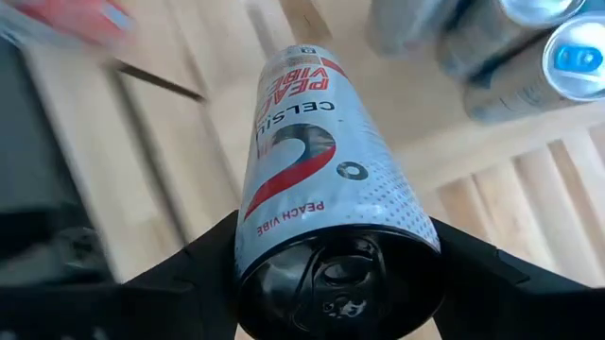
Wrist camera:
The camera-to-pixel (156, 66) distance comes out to sixteen inches.
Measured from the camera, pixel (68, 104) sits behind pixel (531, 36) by nine inches.
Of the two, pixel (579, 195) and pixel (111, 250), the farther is pixel (111, 250).
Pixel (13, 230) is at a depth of fifteen inches.
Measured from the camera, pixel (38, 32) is fifteen inches away.
